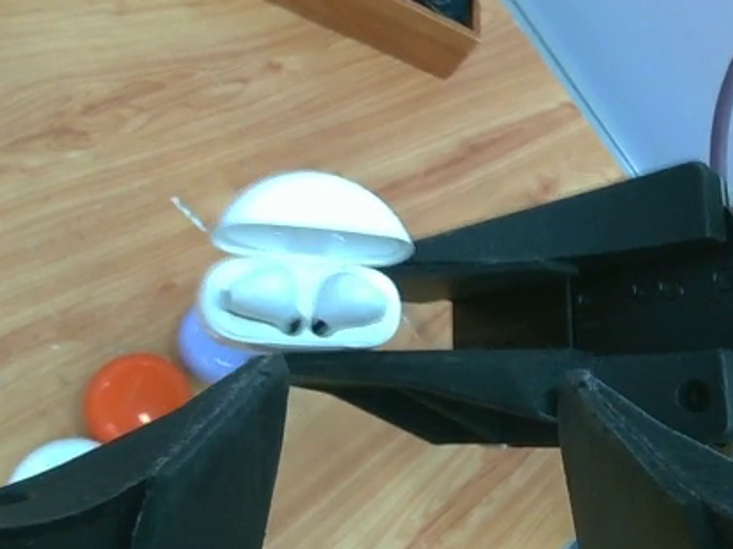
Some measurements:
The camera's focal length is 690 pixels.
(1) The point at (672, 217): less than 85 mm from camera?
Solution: No.
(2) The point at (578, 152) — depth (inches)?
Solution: 23
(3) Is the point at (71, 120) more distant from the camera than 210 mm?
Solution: Yes.
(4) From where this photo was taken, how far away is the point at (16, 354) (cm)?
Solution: 33
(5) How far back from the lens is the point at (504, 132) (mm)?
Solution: 558
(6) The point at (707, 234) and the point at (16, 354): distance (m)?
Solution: 0.30
